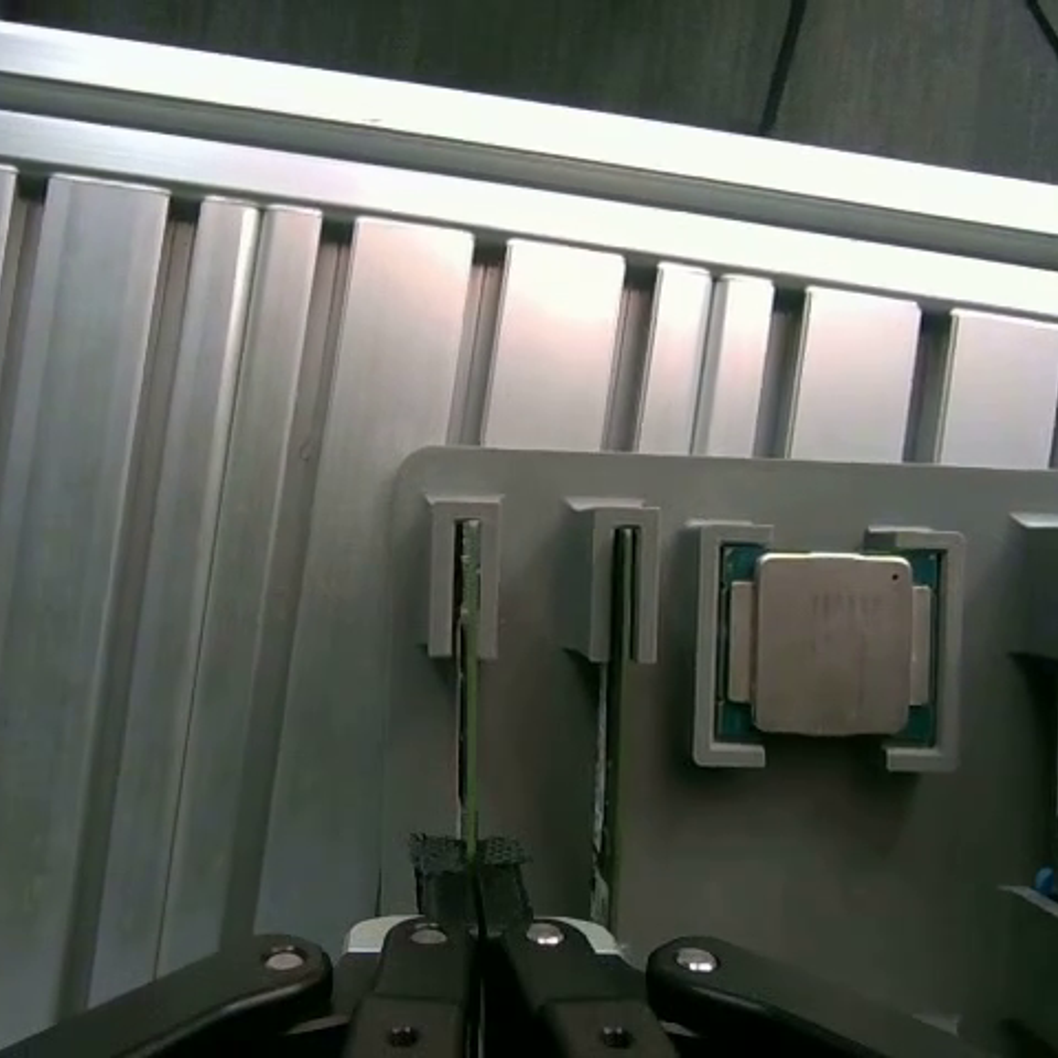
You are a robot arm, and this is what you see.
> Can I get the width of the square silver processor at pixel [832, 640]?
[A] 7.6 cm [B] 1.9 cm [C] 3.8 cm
[C]
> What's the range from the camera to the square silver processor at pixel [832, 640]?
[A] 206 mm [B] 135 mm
[A]
